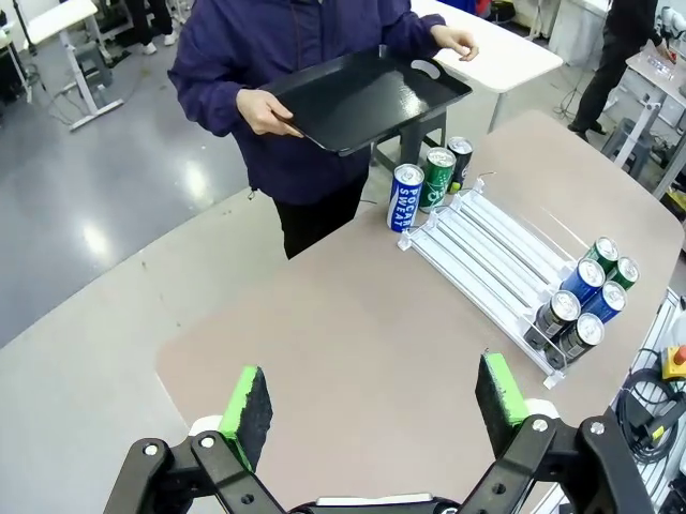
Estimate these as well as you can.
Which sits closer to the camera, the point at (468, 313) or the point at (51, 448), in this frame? The point at (468, 313).
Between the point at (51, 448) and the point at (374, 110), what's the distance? 1774 mm.
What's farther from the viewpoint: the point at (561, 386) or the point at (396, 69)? The point at (396, 69).
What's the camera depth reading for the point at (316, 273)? 682 mm.
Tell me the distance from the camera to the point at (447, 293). 662 mm.
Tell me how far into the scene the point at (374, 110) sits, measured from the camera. 657 mm.
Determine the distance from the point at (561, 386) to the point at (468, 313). 212 mm.
